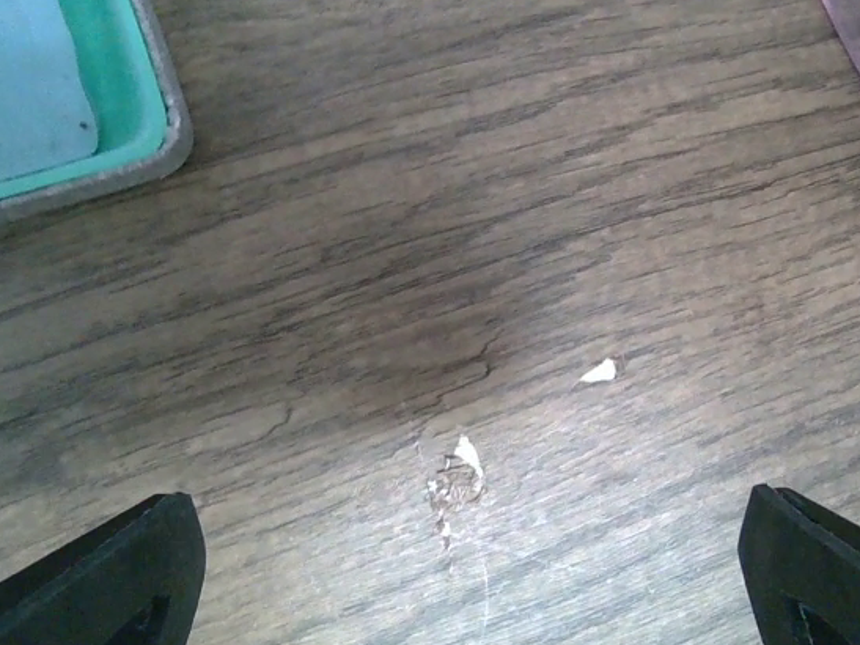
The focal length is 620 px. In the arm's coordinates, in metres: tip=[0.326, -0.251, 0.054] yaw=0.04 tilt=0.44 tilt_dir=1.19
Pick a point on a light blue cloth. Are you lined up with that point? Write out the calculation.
Light blue cloth: at (27, 120)
Spot straight below the gripper: (434, 450)
Offset right in the image: about -0.080 m
Offset up in the image: about 0.070 m
Image right, in the arm's axes = (cos(yaw), sin(yaw)) = (cos(0.04), sin(0.04)) = (0.999, 0.040)
Image up, in the arm's axes = (-sin(yaw), cos(yaw)) = (-0.040, 0.999)
Move = offset right * image right + offset up * image up = -0.080 * (0.999, 0.040) + 0.070 * (-0.040, 0.999) = (-0.083, 0.067) m
Goal = tip + move = (0.326, -0.251) + (-0.083, 0.067) = (0.243, -0.184) m
Length of the move = sqrt((-0.083)^2 + 0.067^2) = 0.107 m
Lined up (within 0.02 m)? 0.107 >= 0.02, so no
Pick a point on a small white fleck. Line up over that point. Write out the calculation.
Small white fleck: at (604, 372)
Spot straight below the gripper: (434, 450)
Offset right in the image: about 0.041 m
Offset up in the image: about 0.016 m
Image right, in the arm's axes = (cos(yaw), sin(yaw)) = (cos(0.04), sin(0.04)) = (0.999, 0.040)
Image up, in the arm's axes = (-sin(yaw), cos(yaw)) = (-0.040, 0.999)
Move = offset right * image right + offset up * image up = 0.041 * (0.999, 0.040) + 0.016 * (-0.040, 0.999) = (0.040, 0.018) m
Goal = tip + move = (0.326, -0.251) + (0.040, 0.018) = (0.366, -0.233) m
Length of the move = sqrt(0.040^2 + 0.018^2) = 0.044 m
Lined up before the move (within 0.02 m)? 0.044 >= 0.02, so no
